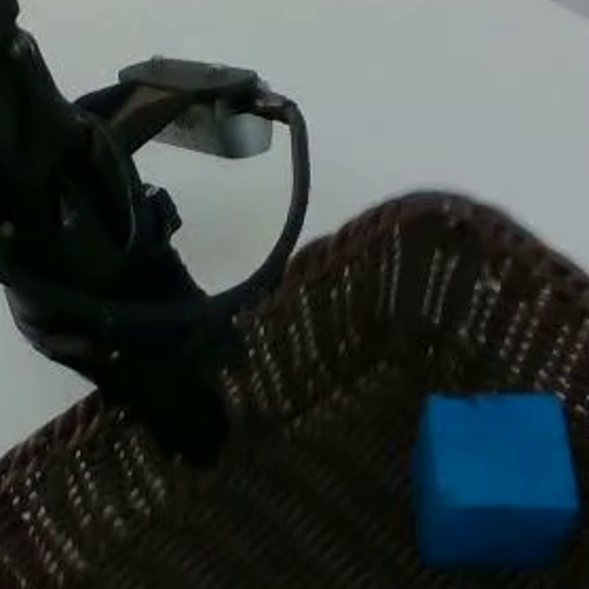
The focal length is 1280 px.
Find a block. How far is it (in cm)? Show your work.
Position in the image: (497, 488)
Edge pixels: (494, 396), (497, 567)
Size in the image = √((497 − 494)² + (567 − 396)²) = 171 px
True size ≈ 6.9 cm
Distance = focal length × true size / size in the image = 1280 × 6.9 / 171 = 51.6 cm
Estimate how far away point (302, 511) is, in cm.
53.8
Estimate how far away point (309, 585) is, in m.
0.518
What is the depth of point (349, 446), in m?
0.556
